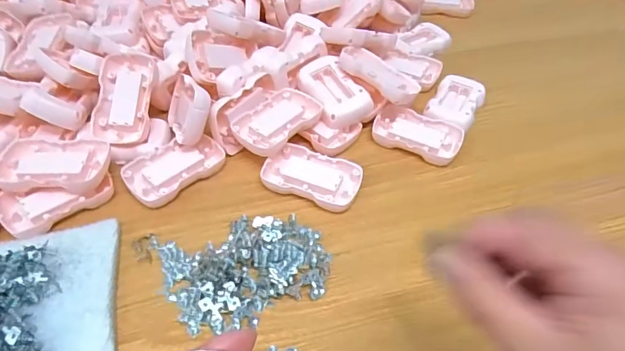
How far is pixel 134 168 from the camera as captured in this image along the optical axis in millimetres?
417

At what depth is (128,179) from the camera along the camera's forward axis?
1.351 feet

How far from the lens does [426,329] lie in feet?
1.075

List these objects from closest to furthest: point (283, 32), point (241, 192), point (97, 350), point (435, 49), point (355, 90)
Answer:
1. point (97, 350)
2. point (241, 192)
3. point (355, 90)
4. point (283, 32)
5. point (435, 49)

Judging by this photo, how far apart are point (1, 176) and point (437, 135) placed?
401 mm

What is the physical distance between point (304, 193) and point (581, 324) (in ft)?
0.847

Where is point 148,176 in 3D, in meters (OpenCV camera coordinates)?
(-0.150, 0.001, 0.413)

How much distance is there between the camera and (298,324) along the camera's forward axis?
0.332m

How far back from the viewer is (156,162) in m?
0.425

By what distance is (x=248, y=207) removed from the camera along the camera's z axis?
40.5cm

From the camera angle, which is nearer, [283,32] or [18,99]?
[18,99]

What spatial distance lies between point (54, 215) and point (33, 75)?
19.5 cm

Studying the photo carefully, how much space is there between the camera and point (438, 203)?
416 mm

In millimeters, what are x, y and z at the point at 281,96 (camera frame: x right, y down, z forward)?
(-33, -83, 474)

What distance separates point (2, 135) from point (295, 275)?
318mm

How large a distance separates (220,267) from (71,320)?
109 mm

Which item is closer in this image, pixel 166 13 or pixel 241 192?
pixel 241 192

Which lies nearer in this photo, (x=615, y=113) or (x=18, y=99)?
(x=18, y=99)

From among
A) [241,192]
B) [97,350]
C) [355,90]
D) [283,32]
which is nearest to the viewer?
[97,350]

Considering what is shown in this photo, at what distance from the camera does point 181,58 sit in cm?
47.5

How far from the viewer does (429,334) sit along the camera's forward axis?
0.325 m

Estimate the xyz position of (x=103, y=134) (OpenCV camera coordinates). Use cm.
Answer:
(-20.2, -3.9, 43.7)

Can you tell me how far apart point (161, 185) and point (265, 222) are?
4.03 inches
